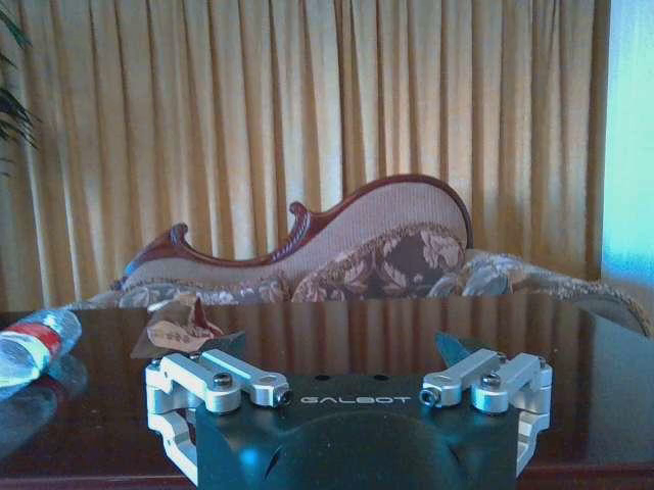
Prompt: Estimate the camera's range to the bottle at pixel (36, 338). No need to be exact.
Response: ~17 inches

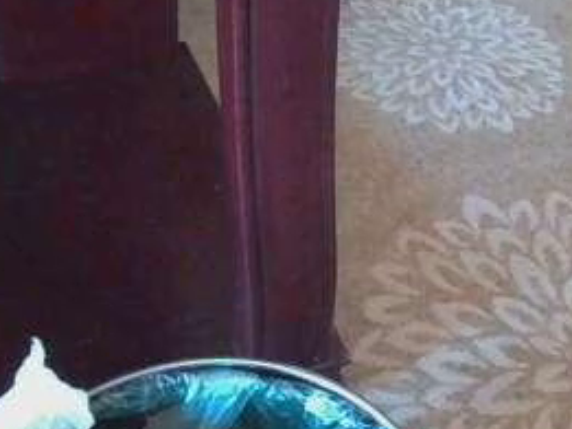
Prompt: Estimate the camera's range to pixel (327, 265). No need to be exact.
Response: ~25 inches

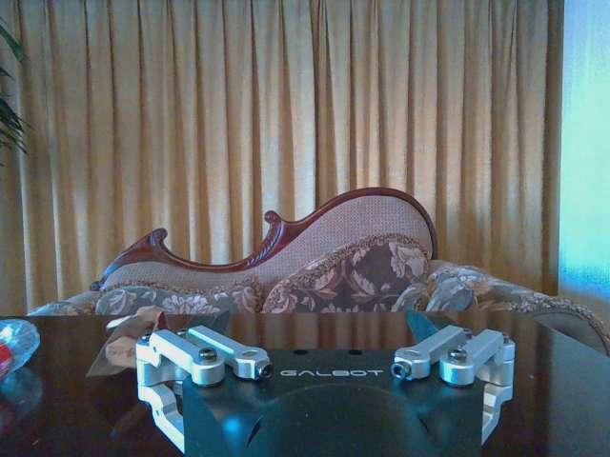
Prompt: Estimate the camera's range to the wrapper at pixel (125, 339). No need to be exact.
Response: ~16 inches

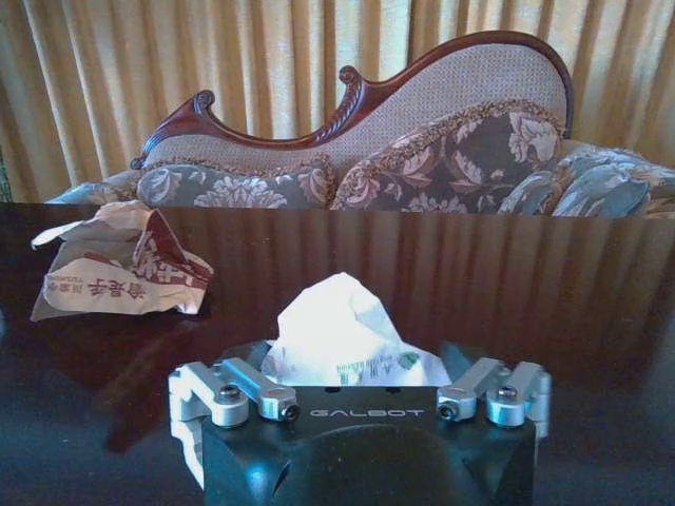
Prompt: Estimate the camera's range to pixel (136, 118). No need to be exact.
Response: ~87 inches

